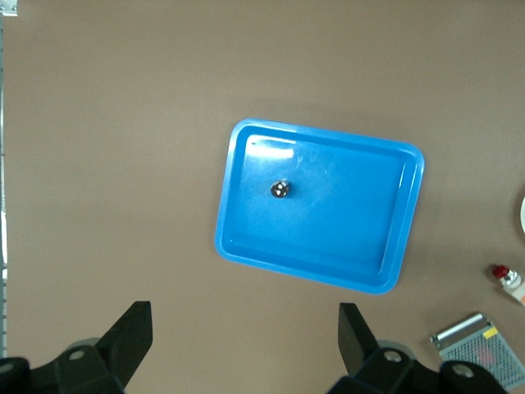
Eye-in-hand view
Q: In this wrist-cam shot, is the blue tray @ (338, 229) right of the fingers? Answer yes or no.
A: yes
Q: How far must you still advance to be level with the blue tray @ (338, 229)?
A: 42.0 cm
